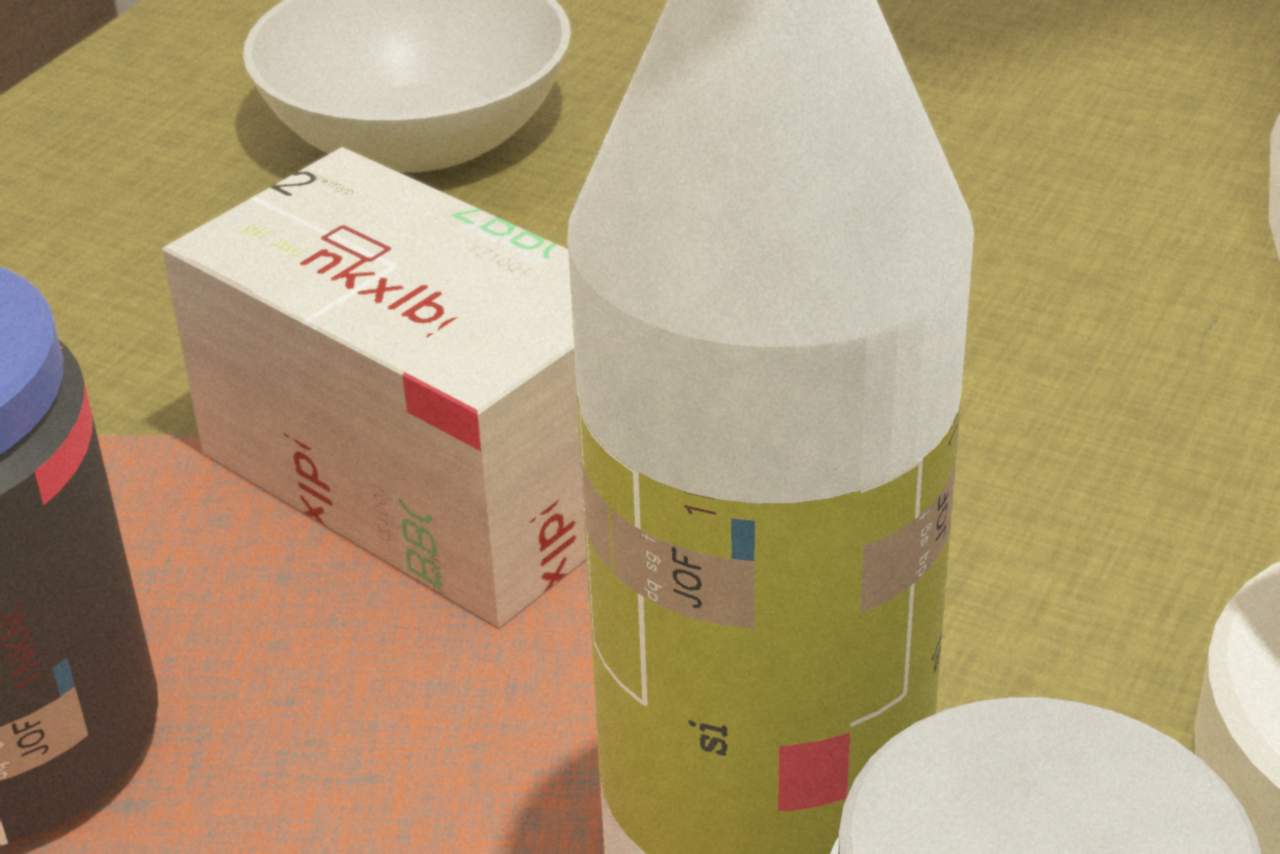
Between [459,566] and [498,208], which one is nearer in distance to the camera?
[459,566]

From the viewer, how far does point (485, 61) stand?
0.815 metres

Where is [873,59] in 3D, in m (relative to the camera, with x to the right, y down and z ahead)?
(0.040, -0.063, 0.363)

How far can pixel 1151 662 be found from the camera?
566 mm

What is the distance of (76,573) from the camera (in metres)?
0.495

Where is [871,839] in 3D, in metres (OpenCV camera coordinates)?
(0.040, 0.071, 0.362)

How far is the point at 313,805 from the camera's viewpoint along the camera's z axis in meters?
0.534

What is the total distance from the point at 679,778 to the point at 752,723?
0.027m

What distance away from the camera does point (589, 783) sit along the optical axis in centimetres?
53.7

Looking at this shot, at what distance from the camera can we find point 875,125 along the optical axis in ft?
1.194

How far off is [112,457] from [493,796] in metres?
0.188

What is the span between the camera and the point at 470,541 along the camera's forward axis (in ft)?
1.867

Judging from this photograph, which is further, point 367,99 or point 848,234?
point 367,99

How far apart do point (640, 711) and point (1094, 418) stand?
26.0 cm

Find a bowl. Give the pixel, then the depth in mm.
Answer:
[407, 74], 820 mm

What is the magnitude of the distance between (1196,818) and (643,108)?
15.6 cm

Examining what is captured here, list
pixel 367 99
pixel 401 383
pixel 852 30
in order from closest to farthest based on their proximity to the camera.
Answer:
1. pixel 852 30
2. pixel 401 383
3. pixel 367 99

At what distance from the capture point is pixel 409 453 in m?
0.567
